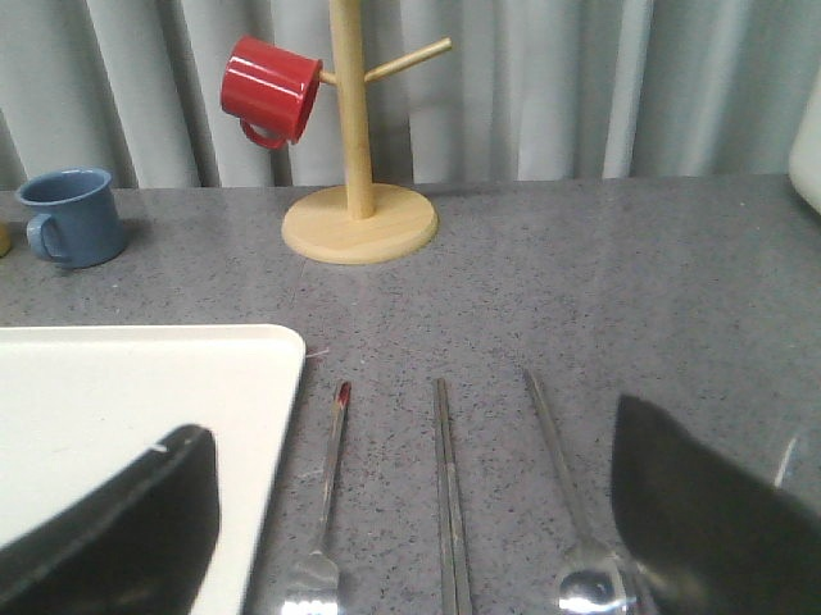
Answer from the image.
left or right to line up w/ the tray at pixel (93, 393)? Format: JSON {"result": "left"}
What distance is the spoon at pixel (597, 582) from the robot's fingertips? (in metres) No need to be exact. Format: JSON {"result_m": 0.23}
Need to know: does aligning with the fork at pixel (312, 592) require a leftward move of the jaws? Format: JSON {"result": true}
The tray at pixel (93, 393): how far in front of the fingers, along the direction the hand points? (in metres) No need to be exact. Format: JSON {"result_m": 0.27}
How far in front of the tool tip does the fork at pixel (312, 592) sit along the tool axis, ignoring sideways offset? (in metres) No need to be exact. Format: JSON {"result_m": 0.13}
